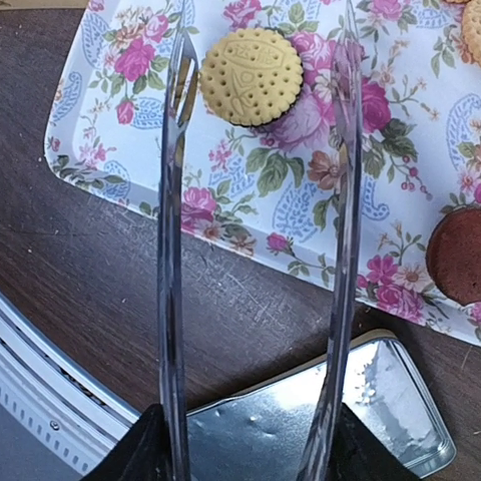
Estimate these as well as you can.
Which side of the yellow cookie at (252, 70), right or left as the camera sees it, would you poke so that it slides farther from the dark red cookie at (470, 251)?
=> right
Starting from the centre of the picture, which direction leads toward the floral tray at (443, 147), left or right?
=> right
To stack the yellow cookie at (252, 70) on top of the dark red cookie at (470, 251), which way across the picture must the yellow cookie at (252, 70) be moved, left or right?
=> right
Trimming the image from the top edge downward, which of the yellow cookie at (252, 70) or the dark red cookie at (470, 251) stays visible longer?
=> the dark red cookie
